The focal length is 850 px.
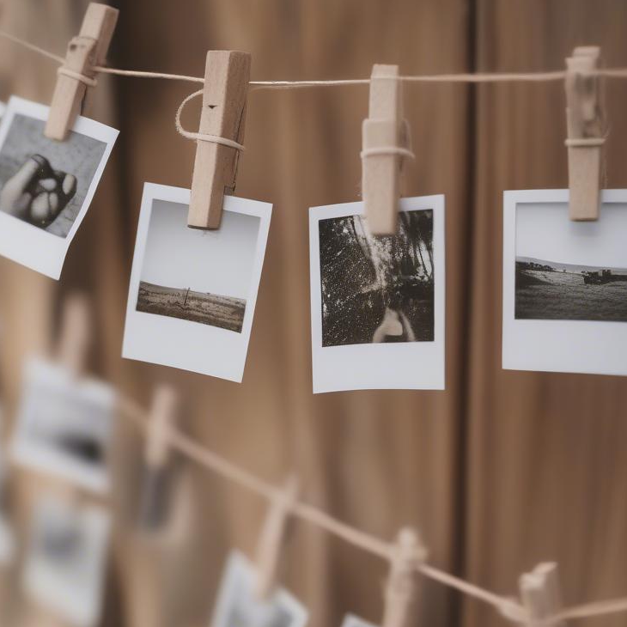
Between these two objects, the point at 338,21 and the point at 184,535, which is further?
the point at 184,535

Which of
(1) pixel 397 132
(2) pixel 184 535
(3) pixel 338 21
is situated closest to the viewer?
(1) pixel 397 132

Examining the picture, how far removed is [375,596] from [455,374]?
0.83 feet

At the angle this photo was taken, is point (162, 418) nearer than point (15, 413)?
Yes

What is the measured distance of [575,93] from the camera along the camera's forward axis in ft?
1.71

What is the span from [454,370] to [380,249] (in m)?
0.20

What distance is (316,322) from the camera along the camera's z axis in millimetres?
619

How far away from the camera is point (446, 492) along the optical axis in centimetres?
79

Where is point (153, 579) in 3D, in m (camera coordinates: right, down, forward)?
(-0.18, 0.31, 0.96)

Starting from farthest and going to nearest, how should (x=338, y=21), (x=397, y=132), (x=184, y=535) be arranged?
(x=184, y=535) > (x=338, y=21) > (x=397, y=132)

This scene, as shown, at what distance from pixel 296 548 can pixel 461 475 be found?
0.20 meters

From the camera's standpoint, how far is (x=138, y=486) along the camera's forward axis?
37.8 inches

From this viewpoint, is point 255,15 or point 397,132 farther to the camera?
point 255,15

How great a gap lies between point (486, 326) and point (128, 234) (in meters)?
0.38

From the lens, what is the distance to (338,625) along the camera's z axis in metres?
0.86

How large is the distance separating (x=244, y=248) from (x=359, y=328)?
0.33ft

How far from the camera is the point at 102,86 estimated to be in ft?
2.77

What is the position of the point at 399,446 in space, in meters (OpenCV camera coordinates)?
(0.08, 0.13, 0.80)

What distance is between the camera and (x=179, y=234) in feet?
2.04

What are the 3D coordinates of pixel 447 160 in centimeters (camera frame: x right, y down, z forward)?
(11, -13, 73)

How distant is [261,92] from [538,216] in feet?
1.08

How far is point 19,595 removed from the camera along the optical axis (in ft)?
3.40

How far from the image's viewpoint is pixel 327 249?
609 mm
